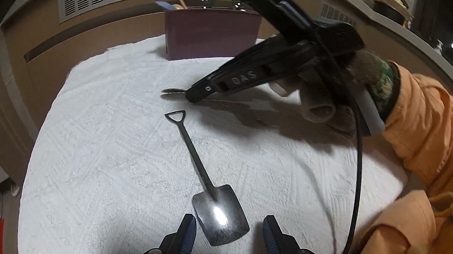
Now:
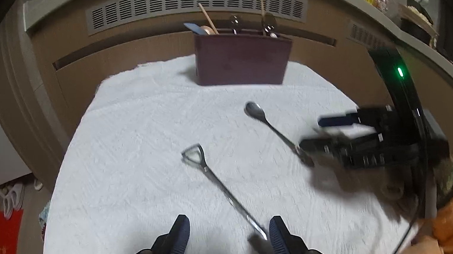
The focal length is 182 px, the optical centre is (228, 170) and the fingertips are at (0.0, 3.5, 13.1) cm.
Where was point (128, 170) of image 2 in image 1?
[99, 140]
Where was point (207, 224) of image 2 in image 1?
[185, 181]
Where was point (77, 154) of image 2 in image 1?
[48, 135]
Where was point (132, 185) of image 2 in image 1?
[104, 152]
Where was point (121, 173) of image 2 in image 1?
[92, 144]
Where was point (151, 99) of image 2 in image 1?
[122, 76]
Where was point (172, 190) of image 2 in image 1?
[146, 151]
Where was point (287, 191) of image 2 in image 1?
[266, 145]
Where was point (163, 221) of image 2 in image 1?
[138, 183]
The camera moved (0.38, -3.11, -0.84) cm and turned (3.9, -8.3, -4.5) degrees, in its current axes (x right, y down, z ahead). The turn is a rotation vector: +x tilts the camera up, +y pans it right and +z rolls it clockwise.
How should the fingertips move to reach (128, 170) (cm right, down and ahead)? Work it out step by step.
Same point in image 1: (99, 140)
Lens distortion: too large to triangulate
Depth: about 18.5 cm
Right of the camera: about -11.4 cm
Down from the camera: about 0.0 cm
From the fingertips = (right, down, depth) - fingertips = (-11.4, 0.0, 18.5) - (0.0, 3.5, 13.1) = (-11.4, -3.5, 5.4) cm
If I closed now, would that point be between the fingertips? no
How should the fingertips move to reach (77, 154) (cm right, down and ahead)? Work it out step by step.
Same point in image 1: (48, 135)
Lens distortion: too large to triangulate
Depth: about 19.7 cm
Right of the camera: about -21.9 cm
Down from the camera: about -2.3 cm
From the fingertips = (right, down, depth) - fingertips = (-21.9, -2.3, 19.7) - (0.0, 3.5, 13.1) = (-21.9, -5.8, 6.6) cm
If I closed now, would that point be between the fingertips? no
